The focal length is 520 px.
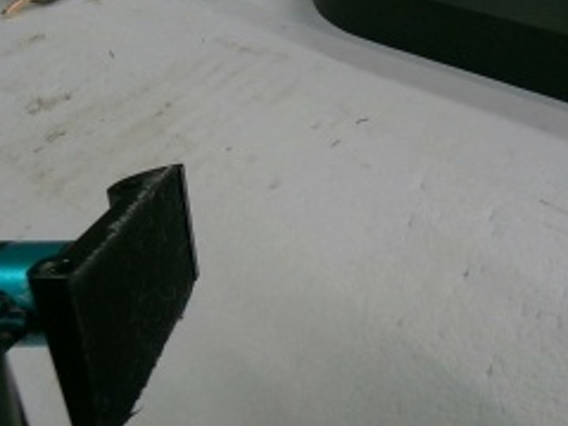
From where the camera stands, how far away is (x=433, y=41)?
0.24 m

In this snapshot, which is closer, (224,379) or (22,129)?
(224,379)

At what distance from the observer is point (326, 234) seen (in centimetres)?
17.9

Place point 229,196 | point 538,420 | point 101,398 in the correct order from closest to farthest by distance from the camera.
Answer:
point 101,398
point 538,420
point 229,196

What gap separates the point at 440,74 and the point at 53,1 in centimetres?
26.2

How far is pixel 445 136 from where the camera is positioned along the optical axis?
8.04 inches

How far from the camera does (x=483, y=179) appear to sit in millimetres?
184

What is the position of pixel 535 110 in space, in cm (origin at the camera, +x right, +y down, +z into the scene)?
(10.6, -4.3, 20.6)

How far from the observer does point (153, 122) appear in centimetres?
24.2

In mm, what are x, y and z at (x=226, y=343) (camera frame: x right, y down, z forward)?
(-16, 39, 156)

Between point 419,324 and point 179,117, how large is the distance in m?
0.15

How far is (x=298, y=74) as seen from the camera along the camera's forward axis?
25.2cm

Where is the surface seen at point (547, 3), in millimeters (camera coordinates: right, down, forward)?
(144, -115, 267)

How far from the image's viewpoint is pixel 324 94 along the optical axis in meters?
0.24

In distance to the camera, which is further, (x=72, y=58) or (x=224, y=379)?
(x=72, y=58)

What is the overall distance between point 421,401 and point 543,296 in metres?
0.05

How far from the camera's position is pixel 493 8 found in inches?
10.67

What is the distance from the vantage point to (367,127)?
0.709ft

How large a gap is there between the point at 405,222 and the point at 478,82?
0.09 metres

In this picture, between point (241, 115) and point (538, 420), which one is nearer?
point (538, 420)

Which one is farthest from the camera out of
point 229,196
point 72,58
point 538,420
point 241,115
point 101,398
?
point 72,58

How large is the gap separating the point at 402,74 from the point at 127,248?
18.7 centimetres

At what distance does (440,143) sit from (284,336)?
0.10 meters
